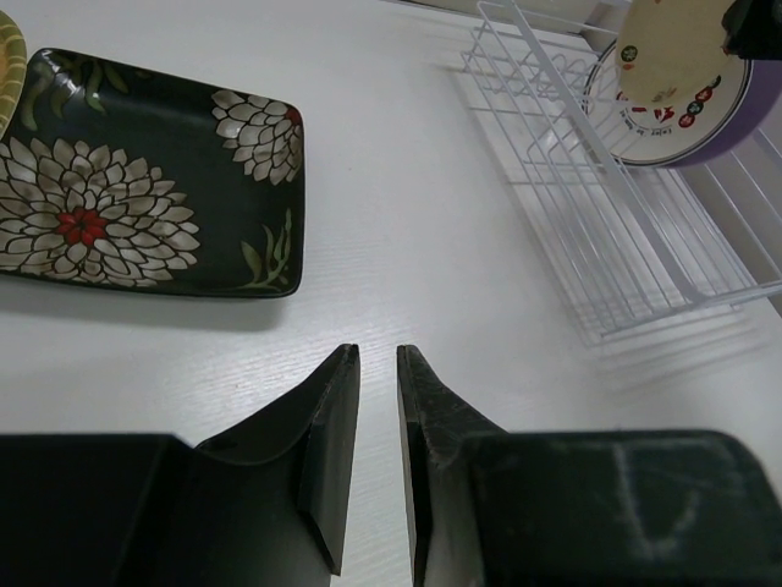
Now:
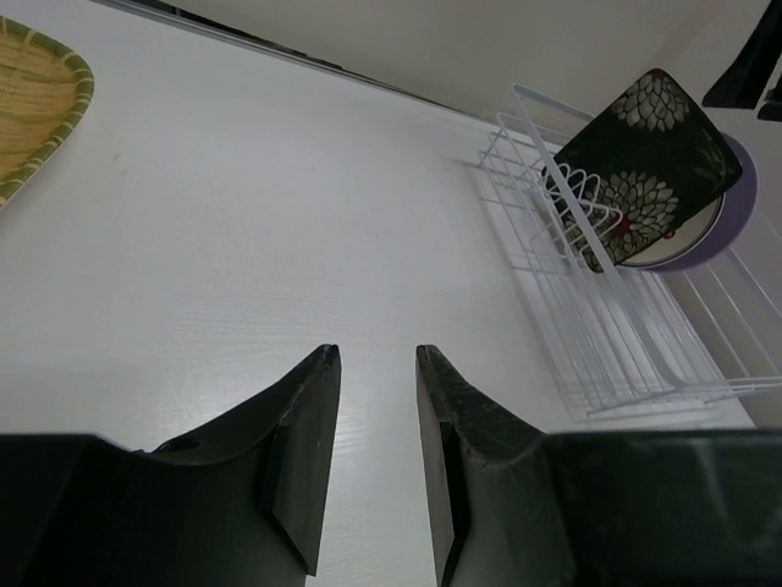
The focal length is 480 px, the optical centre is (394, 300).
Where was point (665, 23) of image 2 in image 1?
out of view
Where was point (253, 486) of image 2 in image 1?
on the gripper
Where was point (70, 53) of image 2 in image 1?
out of view
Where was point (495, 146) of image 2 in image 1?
[479, 43]
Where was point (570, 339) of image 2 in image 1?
[577, 256]
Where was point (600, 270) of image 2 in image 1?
[606, 174]
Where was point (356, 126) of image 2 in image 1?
[314, 40]
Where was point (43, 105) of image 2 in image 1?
out of view
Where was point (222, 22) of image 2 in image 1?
out of view
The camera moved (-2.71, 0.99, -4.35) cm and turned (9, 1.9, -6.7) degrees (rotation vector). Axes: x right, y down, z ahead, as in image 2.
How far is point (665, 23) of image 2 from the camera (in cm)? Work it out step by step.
In image 1: out of view, so can't triangulate
Depth ≈ 74.0 cm
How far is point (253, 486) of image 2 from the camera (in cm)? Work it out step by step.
In image 1: it moves with the camera, so can't triangulate
Depth ≈ 6.5 cm
